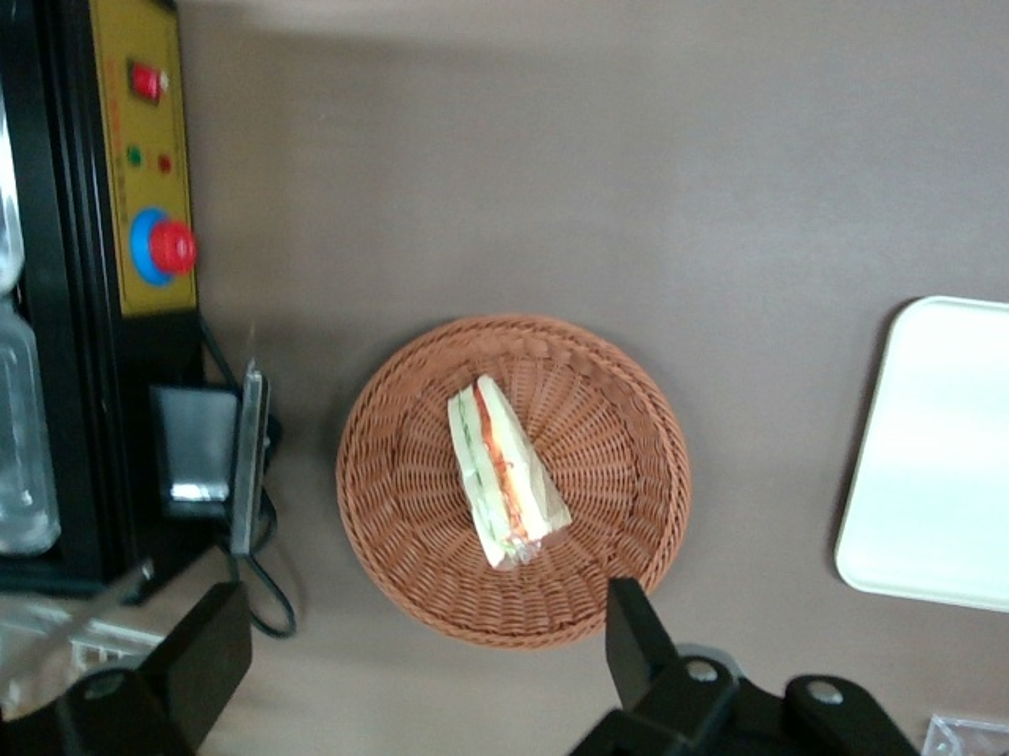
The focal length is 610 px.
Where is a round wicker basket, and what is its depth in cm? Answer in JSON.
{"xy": [413, 545], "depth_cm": 56.0}
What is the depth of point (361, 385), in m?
0.555
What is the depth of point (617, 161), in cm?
50.1
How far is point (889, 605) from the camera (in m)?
0.558
